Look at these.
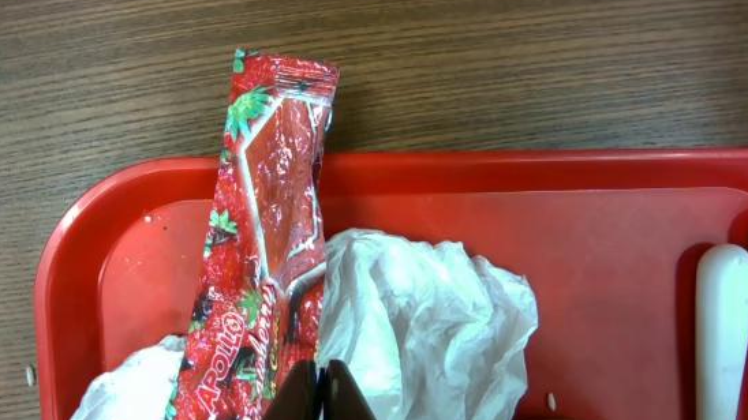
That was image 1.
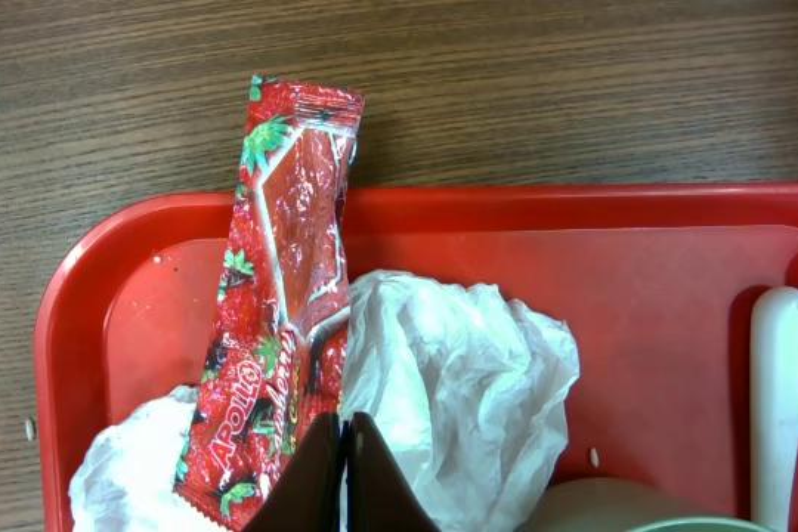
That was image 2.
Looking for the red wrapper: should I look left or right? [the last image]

left

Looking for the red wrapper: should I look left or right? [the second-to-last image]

left

